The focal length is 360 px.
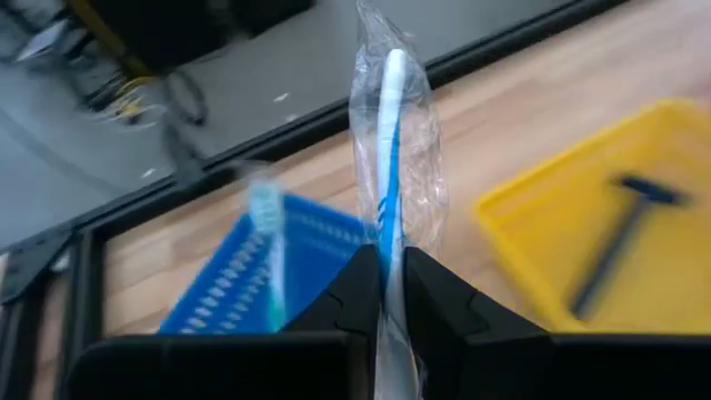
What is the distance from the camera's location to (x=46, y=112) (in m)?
2.108

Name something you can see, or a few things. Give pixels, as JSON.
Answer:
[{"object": "clear wrapper", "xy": [387, 167]}, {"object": "handle", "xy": [387, 291]}]

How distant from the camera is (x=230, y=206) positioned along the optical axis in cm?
32.7

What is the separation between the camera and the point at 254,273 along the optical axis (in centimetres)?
25.2

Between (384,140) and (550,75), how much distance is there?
0.280 meters

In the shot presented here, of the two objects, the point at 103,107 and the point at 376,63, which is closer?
the point at 376,63

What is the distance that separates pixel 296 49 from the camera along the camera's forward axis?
1.954m

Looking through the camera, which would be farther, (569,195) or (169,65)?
(169,65)

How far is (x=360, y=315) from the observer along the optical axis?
0.216ft

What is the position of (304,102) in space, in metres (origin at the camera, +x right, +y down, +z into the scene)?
(-0.251, -0.473, 1.691)

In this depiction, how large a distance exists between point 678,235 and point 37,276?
482 mm

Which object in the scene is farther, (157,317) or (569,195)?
(157,317)

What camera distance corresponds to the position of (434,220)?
0.133 m

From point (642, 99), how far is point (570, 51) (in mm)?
83

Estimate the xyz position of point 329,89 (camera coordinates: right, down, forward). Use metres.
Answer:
(-0.139, -0.546, 1.724)

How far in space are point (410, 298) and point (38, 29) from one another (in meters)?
3.271

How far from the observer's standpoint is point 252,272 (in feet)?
0.824

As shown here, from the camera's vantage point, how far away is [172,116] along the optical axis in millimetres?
1828
